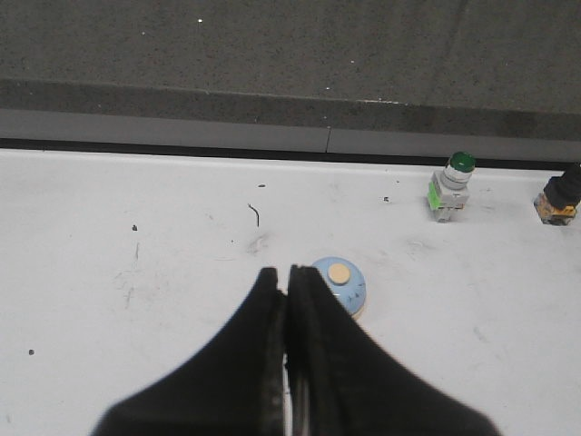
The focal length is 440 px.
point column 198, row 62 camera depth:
50.2 centimetres
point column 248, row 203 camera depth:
49.5 centimetres
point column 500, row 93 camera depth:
51.5 centimetres
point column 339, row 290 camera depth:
38.8 centimetres
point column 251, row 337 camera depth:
8.2 centimetres
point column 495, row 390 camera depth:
37.7 centimetres
